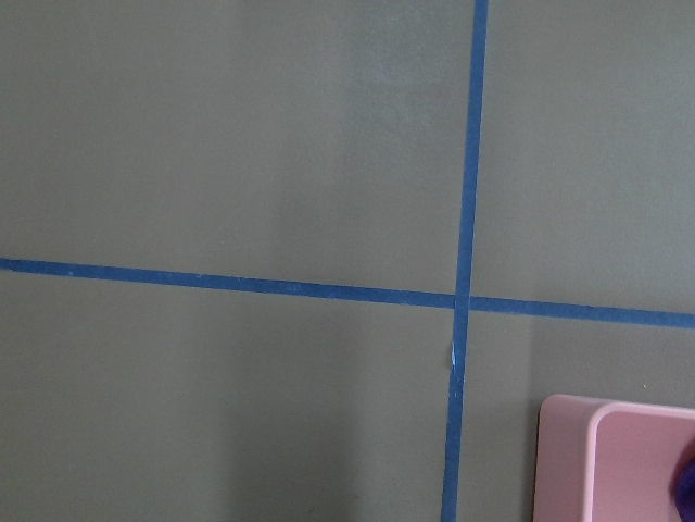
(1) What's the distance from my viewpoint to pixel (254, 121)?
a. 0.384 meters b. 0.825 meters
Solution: a
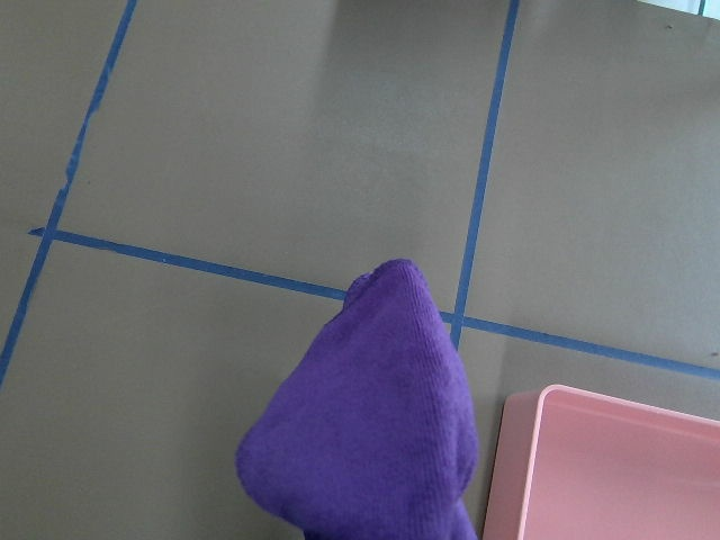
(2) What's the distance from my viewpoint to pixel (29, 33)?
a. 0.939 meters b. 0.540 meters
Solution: b
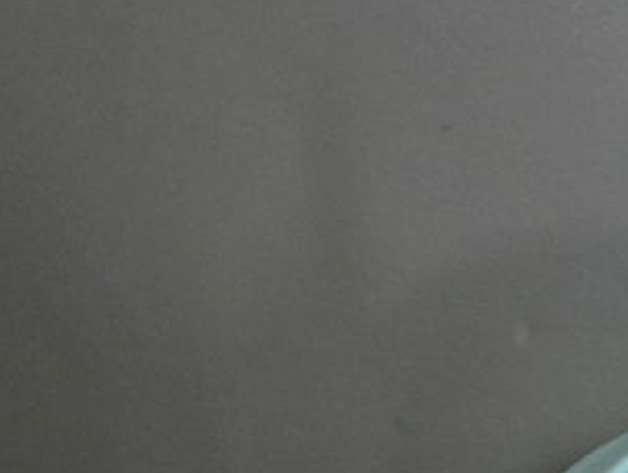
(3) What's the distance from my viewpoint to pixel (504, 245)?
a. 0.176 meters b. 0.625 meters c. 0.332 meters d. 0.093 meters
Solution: a
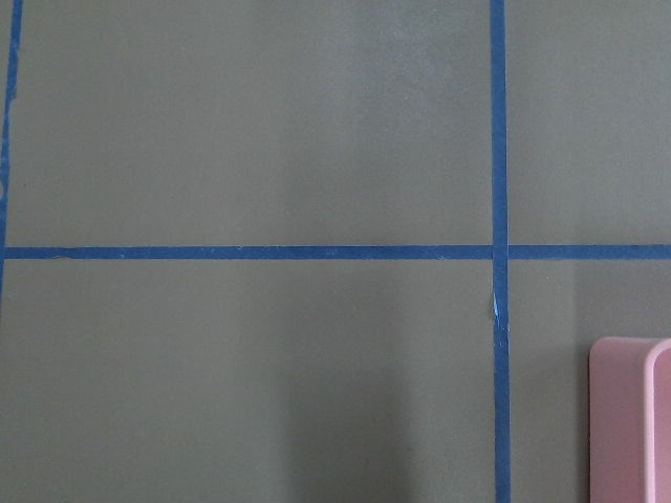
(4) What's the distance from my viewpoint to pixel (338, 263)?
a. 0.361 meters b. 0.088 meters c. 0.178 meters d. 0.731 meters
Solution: a
